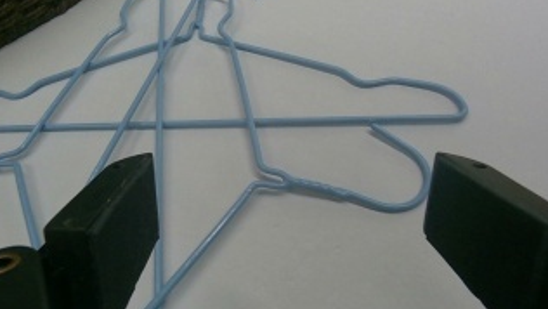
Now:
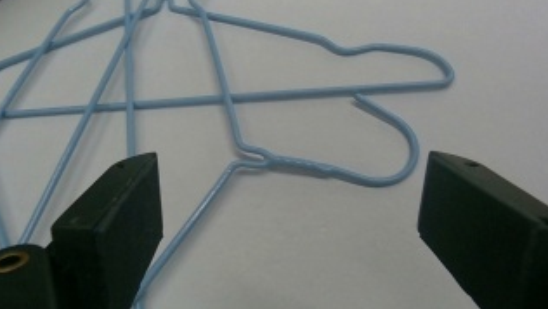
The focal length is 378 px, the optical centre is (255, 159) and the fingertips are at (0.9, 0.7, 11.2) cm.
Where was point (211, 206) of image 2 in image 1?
[231, 223]
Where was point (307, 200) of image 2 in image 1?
[323, 222]
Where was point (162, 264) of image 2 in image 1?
[181, 275]
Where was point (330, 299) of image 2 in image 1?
out of view
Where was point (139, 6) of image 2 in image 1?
[172, 33]
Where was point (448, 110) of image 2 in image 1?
[461, 143]
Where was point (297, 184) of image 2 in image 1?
[313, 206]
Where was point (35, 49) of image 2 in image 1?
[75, 69]
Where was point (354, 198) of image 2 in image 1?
[368, 223]
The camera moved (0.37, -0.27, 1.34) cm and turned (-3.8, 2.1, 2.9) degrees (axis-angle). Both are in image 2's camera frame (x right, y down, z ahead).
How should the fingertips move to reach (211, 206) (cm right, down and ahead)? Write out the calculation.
In image 1: (231, 223)
Lens distortion: small
Without the rotation = (231, 223) rotated by (3.8, -2.1, -2.9) degrees = (220, 199)
Disparity in x = 220 − 211 = 9 px, too small to triangulate
Depth by eye ≈ 20.8 cm
Right of the camera = (x − centre x) × depth ÷ focal length = (211 − 255) × 20.8 ÷ 378 = -2.4 cm
Down from the camera = (y − centre y) × depth ÷ focal length = (206 − 159) × 20.8 ÷ 378 = 2.6 cm
Offset = (right, down, depth) − fingertips = (-2.4, 2.6, 20.8) − (0.9, 0.7, 11.2) = (-3.3, 1.9, 9.6) cm
Is that point where the fingertips would close? no
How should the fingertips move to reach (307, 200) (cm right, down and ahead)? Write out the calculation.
In image 1: (323, 222)
Lens distortion: small
Without the rotation = (323, 222) rotated by (3.8, -2.1, -2.9) degrees = (311, 193)
Disparity in y = 193 − 200 = -7 px, too small to triangulate
Depth by eye ≈ 20.4 cm
Right of the camera = (x − centre x) × depth ÷ focal length = (307 − 255) × 20.4 ÷ 378 = 2.8 cm
Down from the camera = (y − centre y) × depth ÷ focal length = (200 − 159) × 20.4 ÷ 378 = 2.2 cm
Offset = (right, down, depth) − fingertips = (2.8, 2.2, 20.4) − (0.9, 0.7, 11.2) = (1.9, 1.5, 9.2) cm
Is that point where the fingertips would close? no
